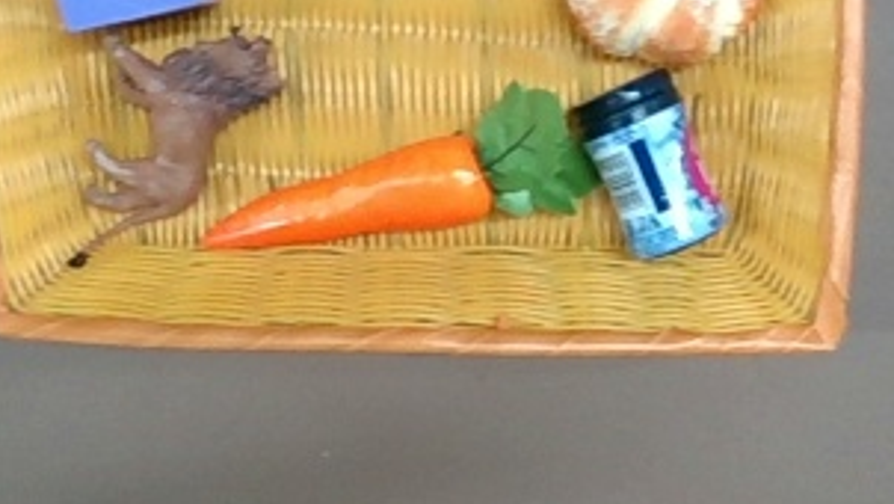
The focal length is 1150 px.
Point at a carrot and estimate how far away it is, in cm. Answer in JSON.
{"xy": [427, 182], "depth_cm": 53.0}
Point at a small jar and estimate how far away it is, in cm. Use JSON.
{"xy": [637, 137], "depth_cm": 51.2}
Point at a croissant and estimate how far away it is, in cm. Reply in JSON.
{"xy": [652, 1], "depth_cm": 49.9}
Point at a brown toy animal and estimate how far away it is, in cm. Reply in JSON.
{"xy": [205, 84], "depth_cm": 52.6}
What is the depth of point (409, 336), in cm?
51.7
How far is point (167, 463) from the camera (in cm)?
58.7
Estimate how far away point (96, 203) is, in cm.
55.0
